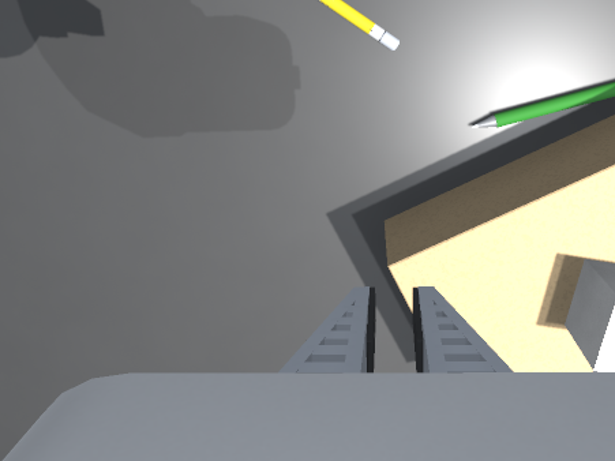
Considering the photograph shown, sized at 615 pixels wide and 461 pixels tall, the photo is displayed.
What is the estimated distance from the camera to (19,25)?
1.216 feet

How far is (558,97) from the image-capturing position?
0.34 m

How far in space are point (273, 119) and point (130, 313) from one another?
0.590 feet

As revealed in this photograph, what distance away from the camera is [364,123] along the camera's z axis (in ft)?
1.21

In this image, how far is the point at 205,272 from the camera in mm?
419

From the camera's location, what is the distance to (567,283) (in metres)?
0.31

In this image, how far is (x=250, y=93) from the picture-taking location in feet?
1.22

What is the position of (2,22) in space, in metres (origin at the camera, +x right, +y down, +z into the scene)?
(-0.188, -0.129, 0.371)

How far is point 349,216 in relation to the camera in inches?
15.48

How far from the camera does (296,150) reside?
0.38m

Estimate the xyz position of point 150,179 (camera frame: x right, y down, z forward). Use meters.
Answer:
(-0.104, -0.035, 0.398)

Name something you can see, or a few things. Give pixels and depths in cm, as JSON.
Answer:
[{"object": "box", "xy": [569, 217], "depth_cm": 29.9}]
